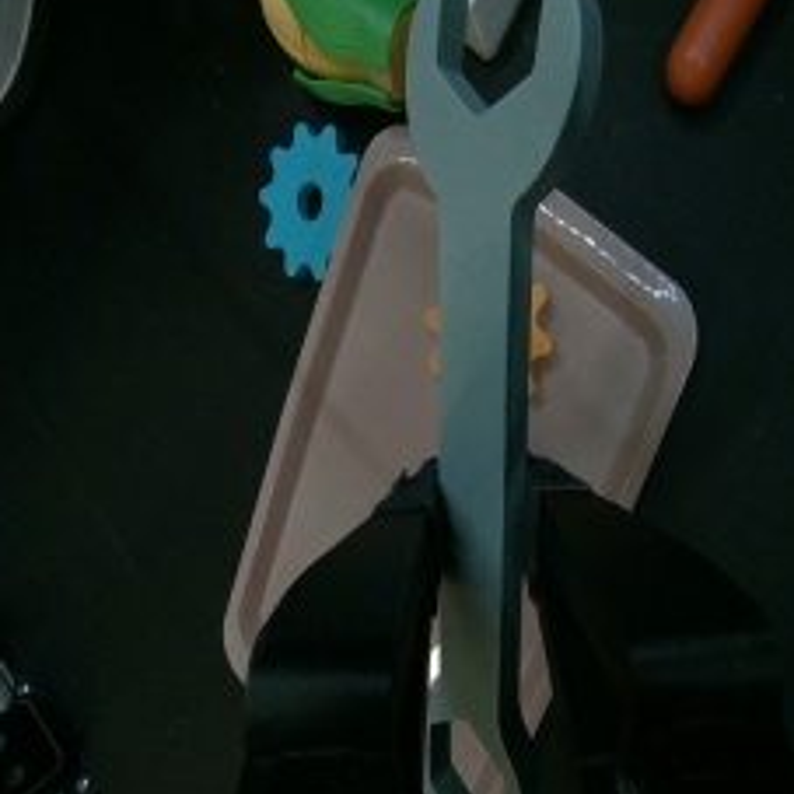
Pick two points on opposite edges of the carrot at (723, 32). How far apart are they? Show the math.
True size ≈ 1.9 cm
Opposite edges: (691, 14), (742, 43)
Apparent size = √((742 − 691)² + (43 − 14)²) = 59 px
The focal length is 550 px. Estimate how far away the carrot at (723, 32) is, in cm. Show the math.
Distance = focal length × true size ÷ apparent size = 550 × 1.9 ÷ 59 = 17.7 cm
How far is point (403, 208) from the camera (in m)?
0.230
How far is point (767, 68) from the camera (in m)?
0.188
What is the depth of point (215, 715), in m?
0.275
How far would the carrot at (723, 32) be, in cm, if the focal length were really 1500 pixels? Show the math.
Distance = focal length × true size ÷ apparent size = 1500 × 1.9 ÷ 59 = 48.3 cm
